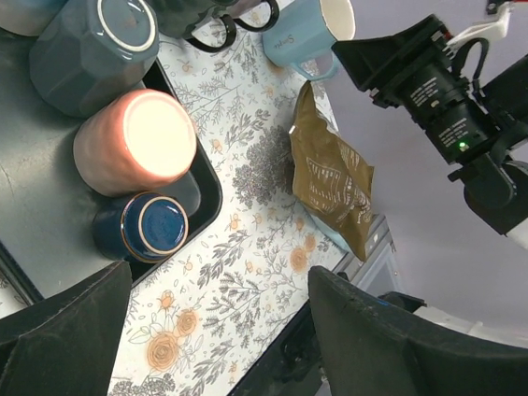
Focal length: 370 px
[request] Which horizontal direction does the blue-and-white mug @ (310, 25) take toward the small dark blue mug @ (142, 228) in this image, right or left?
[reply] Left
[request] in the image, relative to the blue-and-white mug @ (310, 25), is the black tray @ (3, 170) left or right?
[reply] Left
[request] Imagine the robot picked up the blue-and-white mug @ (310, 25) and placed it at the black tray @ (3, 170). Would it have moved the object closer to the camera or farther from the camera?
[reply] Closer
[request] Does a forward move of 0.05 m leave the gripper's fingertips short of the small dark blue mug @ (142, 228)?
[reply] Yes
